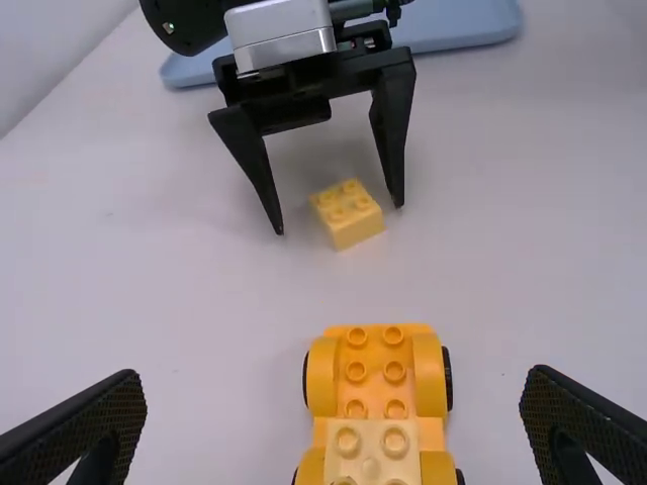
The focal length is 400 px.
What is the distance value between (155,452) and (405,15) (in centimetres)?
45.2

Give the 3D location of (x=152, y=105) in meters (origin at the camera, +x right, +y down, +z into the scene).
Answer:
(-0.191, -0.150, 0.416)

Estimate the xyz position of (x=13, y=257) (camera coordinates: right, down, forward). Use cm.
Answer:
(-24.0, 0.8, 29.4)

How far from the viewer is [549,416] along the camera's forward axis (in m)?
0.083

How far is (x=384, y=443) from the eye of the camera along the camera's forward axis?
132 millimetres

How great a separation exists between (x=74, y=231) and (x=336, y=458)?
10.81 inches

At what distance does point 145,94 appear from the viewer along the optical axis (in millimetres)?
439

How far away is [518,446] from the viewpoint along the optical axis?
0.158 meters

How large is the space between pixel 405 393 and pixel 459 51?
1.107 ft

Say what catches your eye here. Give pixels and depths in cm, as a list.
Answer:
- pale yellow block (370, 452): 13.1 cm

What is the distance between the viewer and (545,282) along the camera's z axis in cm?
20.3

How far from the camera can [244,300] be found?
230 millimetres

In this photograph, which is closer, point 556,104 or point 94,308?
point 94,308

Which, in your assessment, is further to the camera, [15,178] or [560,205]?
[15,178]

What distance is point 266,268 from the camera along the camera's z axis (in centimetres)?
24.3

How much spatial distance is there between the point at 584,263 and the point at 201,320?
21.1 centimetres

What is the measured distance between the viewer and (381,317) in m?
0.207

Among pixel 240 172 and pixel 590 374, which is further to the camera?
pixel 240 172
